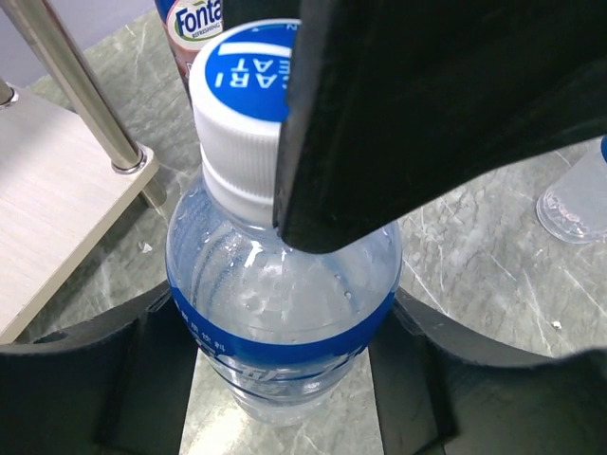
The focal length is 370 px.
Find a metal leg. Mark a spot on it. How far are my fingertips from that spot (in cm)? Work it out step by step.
Where the fingertips would meet: pixel (287, 274), depth: about 14.9 cm
Metal leg: pixel (34, 18), depth: about 20.2 cm
Forward = object depth - fingertip depth = 20.2 - 14.9 = 5.3 cm
Right of the fingertips: about -14.1 cm
Down from the fingertips: about -13.4 cm
Straight-line distance = sqrt(forward^2 + right^2 + down^2) = sqrt(5.3^2 + (-14.1)^2 + (-13.4)^2) = 20.2 cm
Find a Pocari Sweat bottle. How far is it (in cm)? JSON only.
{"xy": [281, 318], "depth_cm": 7.7}
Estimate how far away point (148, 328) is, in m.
0.090
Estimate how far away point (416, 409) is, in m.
0.080
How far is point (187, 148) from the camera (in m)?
0.415
